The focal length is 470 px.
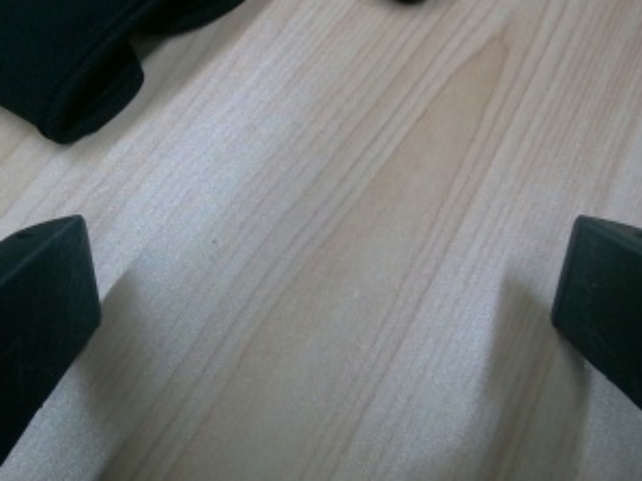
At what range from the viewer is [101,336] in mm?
92

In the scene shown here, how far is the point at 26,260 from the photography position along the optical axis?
0.064 metres

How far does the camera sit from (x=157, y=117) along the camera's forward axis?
112mm

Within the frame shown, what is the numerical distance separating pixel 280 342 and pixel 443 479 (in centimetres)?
4.0

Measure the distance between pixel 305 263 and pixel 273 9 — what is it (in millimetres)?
74

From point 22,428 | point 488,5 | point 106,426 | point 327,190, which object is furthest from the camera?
point 488,5

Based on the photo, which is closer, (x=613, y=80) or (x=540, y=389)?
(x=540, y=389)

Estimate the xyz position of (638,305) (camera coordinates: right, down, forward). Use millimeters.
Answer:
(47, 10, 72)

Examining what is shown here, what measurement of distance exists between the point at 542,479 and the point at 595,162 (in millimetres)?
73

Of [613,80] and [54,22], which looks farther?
[613,80]

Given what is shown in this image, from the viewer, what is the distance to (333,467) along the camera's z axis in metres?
0.086

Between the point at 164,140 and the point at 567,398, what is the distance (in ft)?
0.340

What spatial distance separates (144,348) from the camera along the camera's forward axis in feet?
0.303

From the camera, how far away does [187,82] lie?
4.57 inches

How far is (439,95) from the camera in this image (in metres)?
0.119

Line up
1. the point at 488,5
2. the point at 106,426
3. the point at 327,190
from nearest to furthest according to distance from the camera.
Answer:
the point at 106,426, the point at 327,190, the point at 488,5

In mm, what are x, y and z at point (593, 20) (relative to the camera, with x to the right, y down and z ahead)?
(75, -61, 133)

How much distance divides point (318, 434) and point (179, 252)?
4.7 cm

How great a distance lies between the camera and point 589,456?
0.297 feet

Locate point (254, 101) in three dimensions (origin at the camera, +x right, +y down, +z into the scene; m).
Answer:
(-0.017, -0.034, 0.115)

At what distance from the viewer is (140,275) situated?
0.320ft

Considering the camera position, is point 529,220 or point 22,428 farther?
point 529,220

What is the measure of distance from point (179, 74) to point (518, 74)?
87 millimetres
